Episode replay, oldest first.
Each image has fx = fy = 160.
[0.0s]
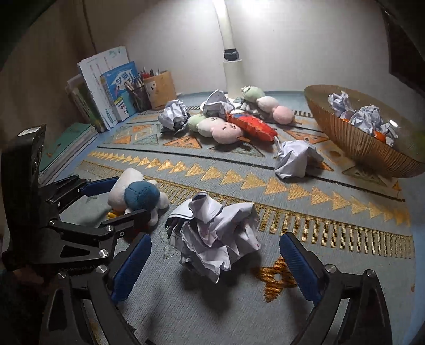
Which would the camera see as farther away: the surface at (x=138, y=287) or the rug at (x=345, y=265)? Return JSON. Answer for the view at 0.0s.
{"estimate": "surface at (x=138, y=287)"}

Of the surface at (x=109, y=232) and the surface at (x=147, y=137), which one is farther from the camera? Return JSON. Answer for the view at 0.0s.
{"estimate": "surface at (x=147, y=137)"}

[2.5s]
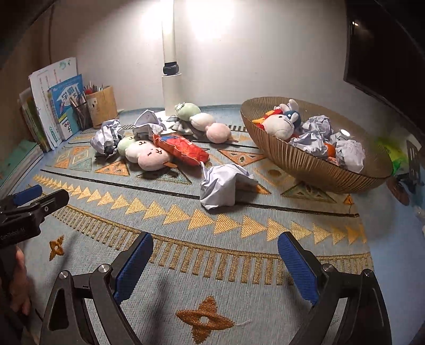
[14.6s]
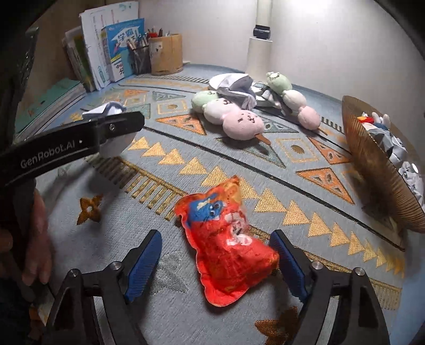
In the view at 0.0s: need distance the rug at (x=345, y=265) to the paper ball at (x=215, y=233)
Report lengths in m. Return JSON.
{"estimate_m": 0.124}

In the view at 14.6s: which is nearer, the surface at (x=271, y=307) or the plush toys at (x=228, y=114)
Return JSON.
{"estimate": "surface at (x=271, y=307)"}

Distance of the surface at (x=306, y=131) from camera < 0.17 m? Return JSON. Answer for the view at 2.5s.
{"estimate": false}

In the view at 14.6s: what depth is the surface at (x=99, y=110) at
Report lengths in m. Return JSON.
{"estimate_m": 0.098}

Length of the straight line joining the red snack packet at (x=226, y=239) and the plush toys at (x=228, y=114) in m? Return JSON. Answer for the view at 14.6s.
{"estimate_m": 0.138}

